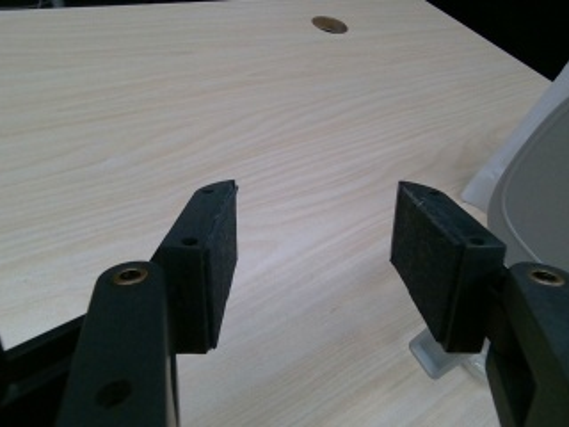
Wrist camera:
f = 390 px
**Question:** I want to know how far the surface at (102, 64) is from the camera.
1) 22.6 centimetres
2) 57.4 centimetres
3) 36.0 centimetres
**Answer:** 3

**Question:** the surface at (384, 34) vs the surface at (388, 322), which is further away
1) the surface at (384, 34)
2) the surface at (388, 322)
**Answer:** 1

**Question:** From the camera, how far is the surface at (269, 324)?
1) 10.3 centimetres
2) 108.4 centimetres
3) 22.6 centimetres
4) 49.5 centimetres
**Answer:** 3

**Question:** Need depth of the surface at (194, 372) from the camera.
1) 30.5 centimetres
2) 20.2 centimetres
**Answer:** 2

**Question:** distance from camera to the surface at (112, 244)?
1) 24.2 centimetres
2) 37.0 centimetres
3) 56.7 centimetres
**Answer:** 1

**Question:** What distance separates the surface at (413, 25) from the camera?
1) 37.4 centimetres
2) 127.8 centimetres
3) 56.3 centimetres
4) 84.8 centimetres
**Answer:** 3

**Question:** Measure the surface at (194, 372) to the surface at (112, 244), straight line.
1) 6.7 centimetres
2) 4.7 centimetres
3) 9.6 centimetres
**Answer:** 3

